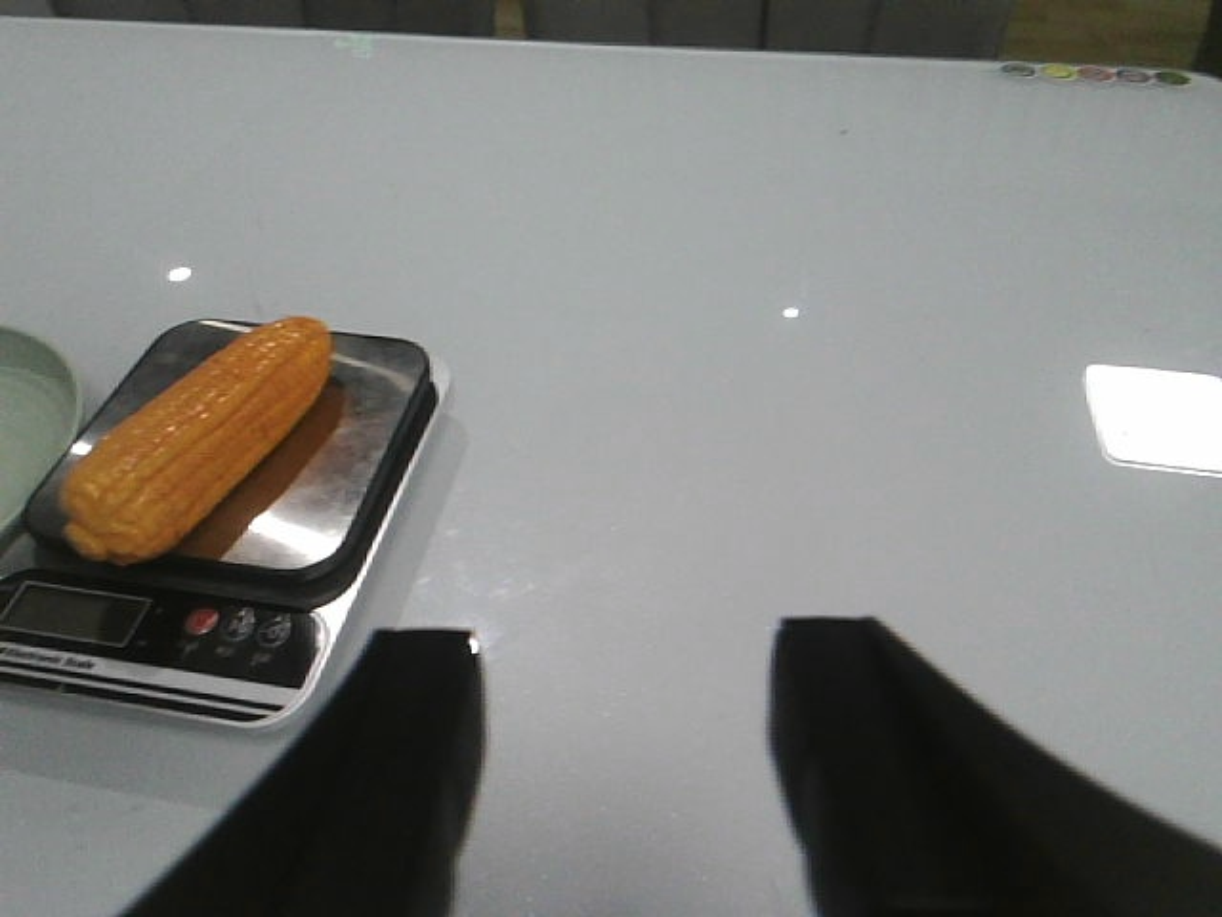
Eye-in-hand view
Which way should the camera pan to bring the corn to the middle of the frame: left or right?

left

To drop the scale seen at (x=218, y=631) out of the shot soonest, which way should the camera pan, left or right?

right

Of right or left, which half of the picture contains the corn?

left

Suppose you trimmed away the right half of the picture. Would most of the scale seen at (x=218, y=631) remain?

yes

